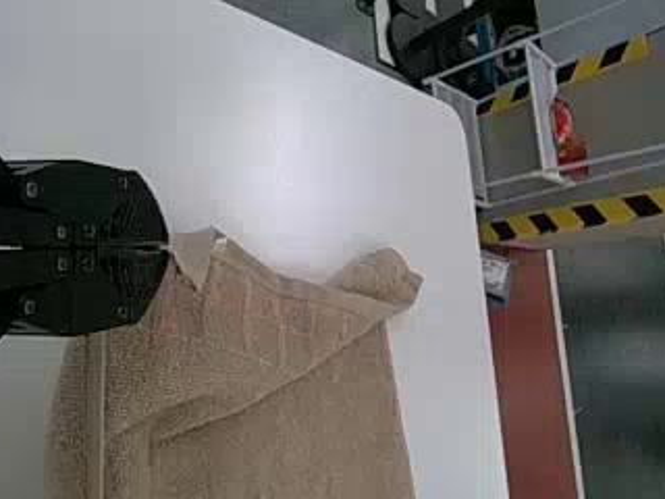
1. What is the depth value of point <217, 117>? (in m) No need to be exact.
0.32
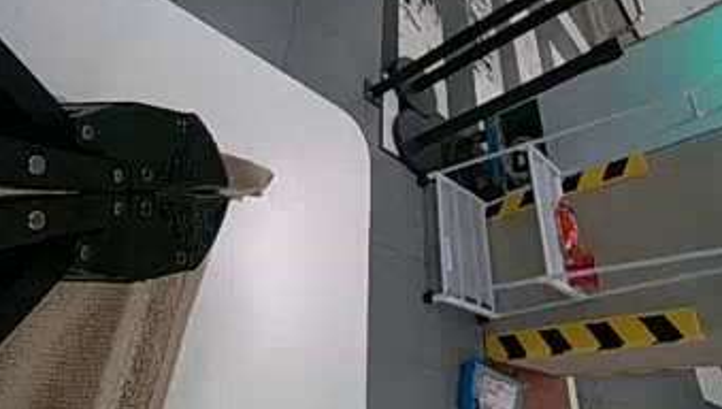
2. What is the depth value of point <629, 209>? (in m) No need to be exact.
1.76
